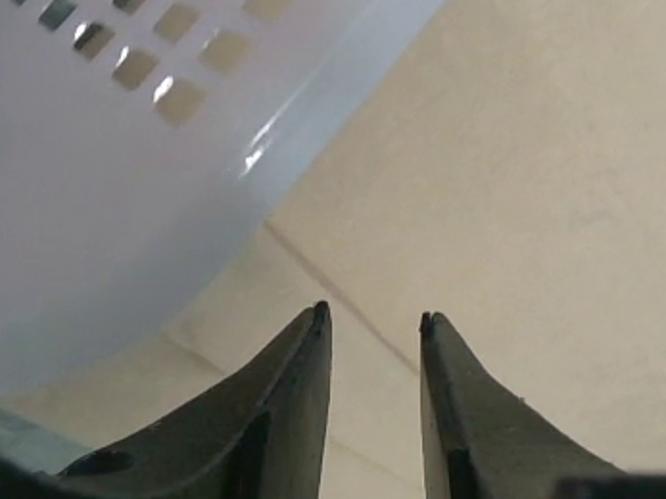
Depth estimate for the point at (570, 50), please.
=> 287mm.
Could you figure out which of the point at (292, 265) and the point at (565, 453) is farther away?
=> The point at (292, 265).
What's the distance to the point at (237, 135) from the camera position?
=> 110mm.
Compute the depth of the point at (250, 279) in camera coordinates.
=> 251mm.
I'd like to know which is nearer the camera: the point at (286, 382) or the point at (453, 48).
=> The point at (286, 382).
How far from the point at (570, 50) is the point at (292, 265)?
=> 139mm.
